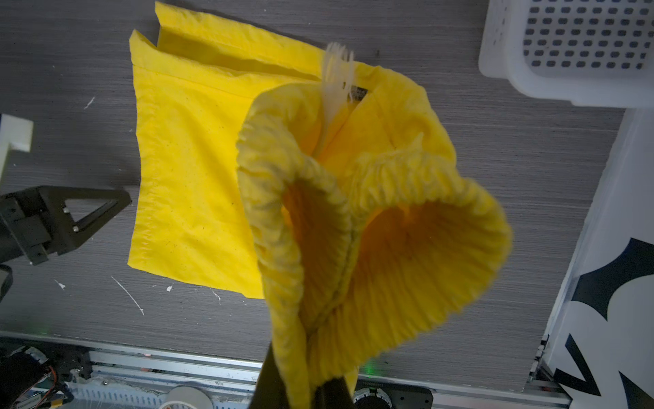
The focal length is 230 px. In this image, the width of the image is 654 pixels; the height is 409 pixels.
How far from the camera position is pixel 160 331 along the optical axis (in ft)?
1.292

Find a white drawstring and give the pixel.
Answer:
(336, 74)

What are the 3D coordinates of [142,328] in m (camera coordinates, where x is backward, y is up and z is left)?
(-0.395, -0.195, 0.293)

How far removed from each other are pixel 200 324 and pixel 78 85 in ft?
1.202

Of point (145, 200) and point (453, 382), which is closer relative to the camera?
point (145, 200)

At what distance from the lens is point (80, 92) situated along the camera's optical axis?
0.999ft

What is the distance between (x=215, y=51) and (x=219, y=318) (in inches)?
14.30

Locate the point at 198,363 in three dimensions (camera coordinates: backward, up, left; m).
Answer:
(-0.405, -0.259, 0.203)

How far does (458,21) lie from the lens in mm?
257

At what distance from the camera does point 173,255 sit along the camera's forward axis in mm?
341

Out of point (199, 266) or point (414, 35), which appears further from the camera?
point (199, 266)

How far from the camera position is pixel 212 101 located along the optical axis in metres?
0.284

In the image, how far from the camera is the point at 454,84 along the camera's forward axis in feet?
0.894

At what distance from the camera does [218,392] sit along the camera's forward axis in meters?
0.416

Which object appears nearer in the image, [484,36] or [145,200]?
[484,36]

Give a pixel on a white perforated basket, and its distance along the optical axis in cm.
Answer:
[566, 46], 24.9 cm

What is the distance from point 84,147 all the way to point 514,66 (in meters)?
0.496

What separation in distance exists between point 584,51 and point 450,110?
0.141 m

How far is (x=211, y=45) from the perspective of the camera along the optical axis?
0.276 metres
